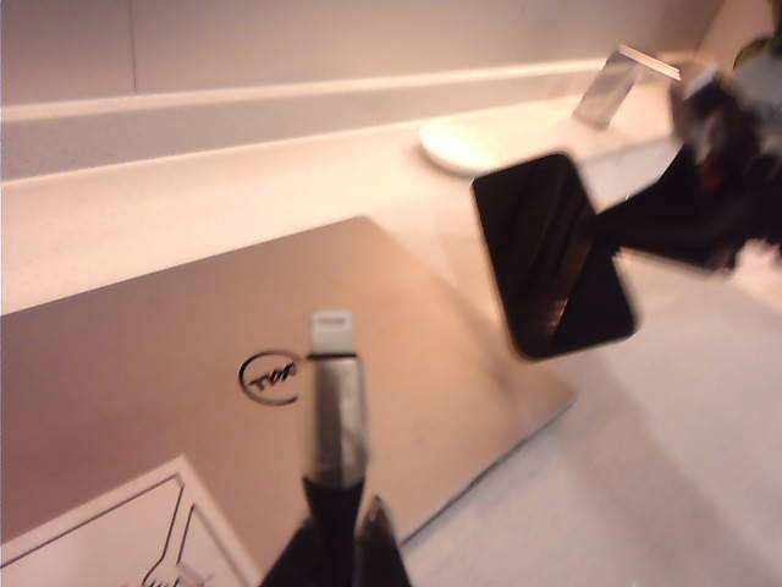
With the gripper as reference, the closed laptop at (160, 417) sits to the left.
The along-axis distance from the fingertips to the closed laptop at (160, 417) works out to six inches.
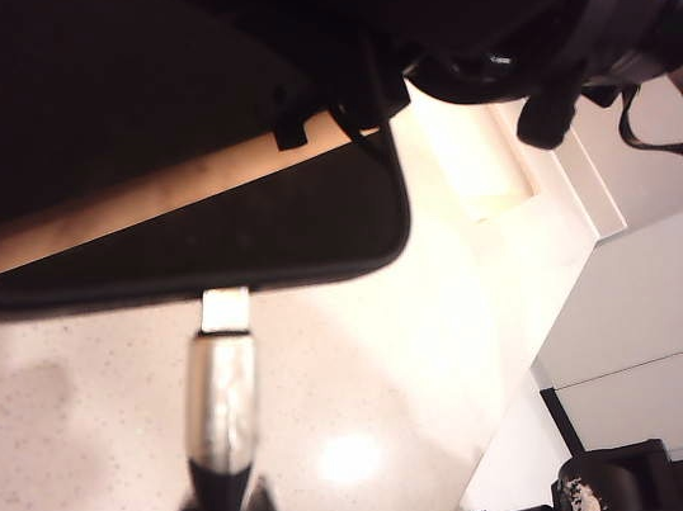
With the gripper as reference, the phone at (125, 114) sits to the left.
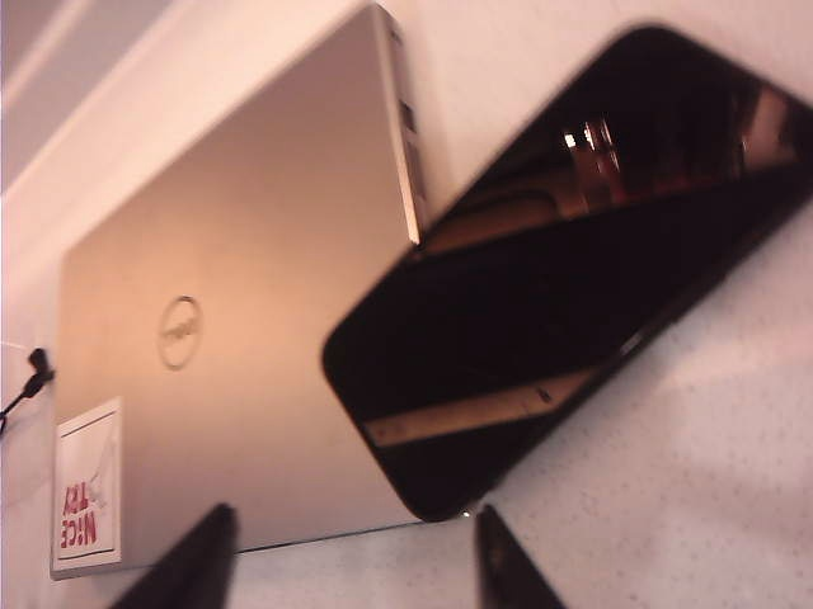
With the gripper as reference, the phone at (572, 254) sits to the right.
